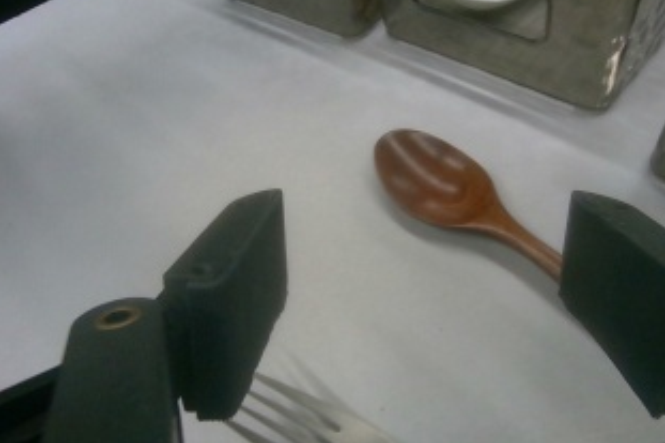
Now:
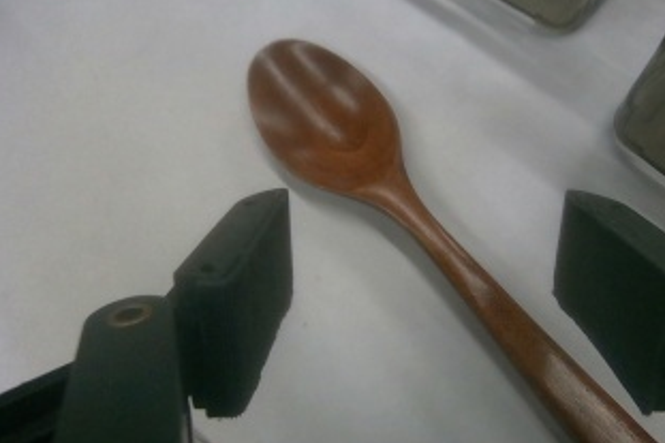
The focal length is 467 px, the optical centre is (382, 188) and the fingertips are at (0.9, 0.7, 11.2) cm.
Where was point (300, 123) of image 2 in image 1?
[421, 184]
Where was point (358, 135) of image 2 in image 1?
[462, 190]
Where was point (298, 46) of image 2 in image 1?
[411, 132]
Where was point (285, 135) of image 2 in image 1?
[411, 194]
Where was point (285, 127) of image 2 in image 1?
[411, 188]
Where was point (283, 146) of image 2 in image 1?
[410, 201]
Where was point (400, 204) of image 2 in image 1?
[505, 232]
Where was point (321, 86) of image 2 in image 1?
[436, 157]
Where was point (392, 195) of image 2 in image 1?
[496, 227]
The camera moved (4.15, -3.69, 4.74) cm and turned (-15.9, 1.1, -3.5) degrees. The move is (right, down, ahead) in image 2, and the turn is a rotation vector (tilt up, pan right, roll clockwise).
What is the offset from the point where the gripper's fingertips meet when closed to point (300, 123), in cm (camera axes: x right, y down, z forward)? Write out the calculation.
Match in image 1: (421, 184)
Lens distortion: small
Corrected for the turn = (421, 184) rotated by (15.9, -1.1, 3.5) degrees = (418, 53)
Parallax in x = 418 - 300 = 118 px
Pixels from centre = 418 - 382 = 36 px
Depth = (focal length · move right - pixels from centre · move ahead) / parallax = (467 · 4.15 - 36 · 4.74) / 118 = (1938.05 - 170.64) / 118 = 1767.41 / 118 = 15.0 cm
Right of the camera = (x - centre x) · depth / focal length = (300 - 382) · 15.0 / 467 = -2.6 cm
Down from the camera = (y - centre y) · depth / focal length = (123 - 188) · 15.0 / 467 = -2.1 cm
Offset = (right, down, depth) - fingertips = (-2.6, -2.1, 15.0) - (0.9, 0.7, 11.2) = (-3.5, -2.8, 3.8) cm
Between the fingers? no
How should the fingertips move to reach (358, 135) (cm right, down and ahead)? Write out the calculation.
Match in image 1: (462, 190)
Lens distortion: small
Corrected for the turn = (462, 190) rotated by (15.9, -1.1, 3.5) degrees = (459, 62)
Parallax in x = 459 - 358 = 101 px
Pixels from centre = 459 - 382 = 77 px
Depth = (focal length · move right - pixels from centre · move ahead) / parallax = (467 · 4.15 - 77 · 4.74) / 101 = (1938.05 - 364.98) / 101 = 1573.07 / 101 = 15.6 cm
Right of the camera = (x - centre x) · depth / focal length = (358 - 382) · 15.6 / 467 = -0.8 cm
Down from the camera = (y - centre y) · depth / focal length = (135 - 188) · 15.6 / 467 = -1.8 cm
Offset = (right, down, depth) - fingertips = (-0.8, -1.8, 15.6) - (0.9, 0.7, 11.2) = (-1.7, -2.5, 4.4) cm
Between the fingers? no
